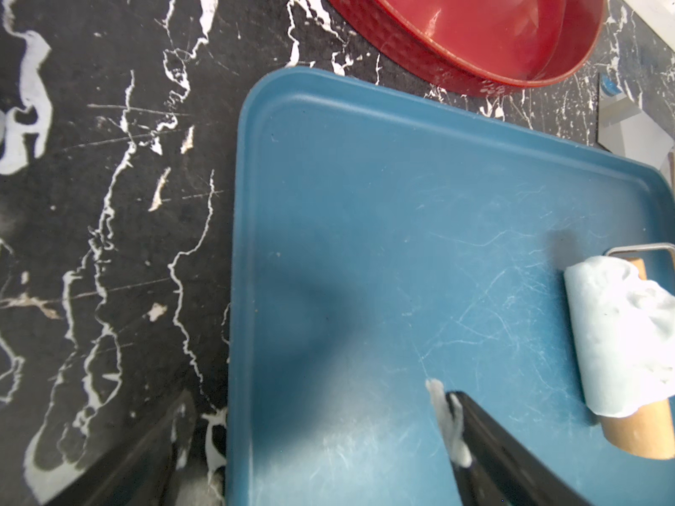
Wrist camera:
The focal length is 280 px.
the blue tray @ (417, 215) target offset from the gripper tips: 2.1 inches to the right, then 1.3 inches up, then 3.3 inches forward
the wooden roller @ (642, 433) target offset from the gripper tips: 7.3 inches to the right, then 3.0 inches down, then 1.5 inches forward
